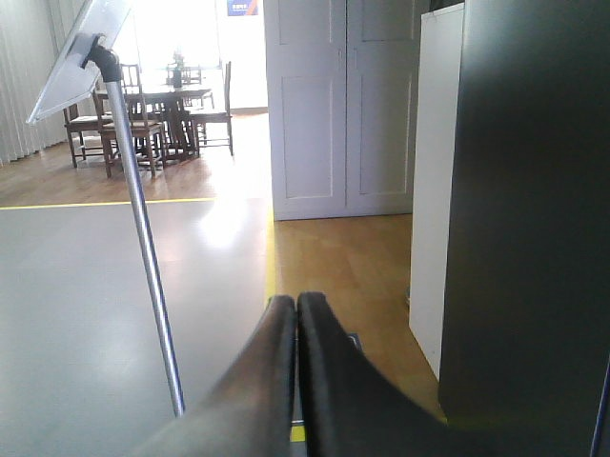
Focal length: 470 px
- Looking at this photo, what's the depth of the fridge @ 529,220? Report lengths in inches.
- 31.6 inches
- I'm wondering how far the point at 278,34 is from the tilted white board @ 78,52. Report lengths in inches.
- 70.4 inches
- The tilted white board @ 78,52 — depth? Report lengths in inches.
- 24.0 inches
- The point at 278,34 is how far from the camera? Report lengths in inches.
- 89.3 inches
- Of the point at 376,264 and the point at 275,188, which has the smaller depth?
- the point at 376,264
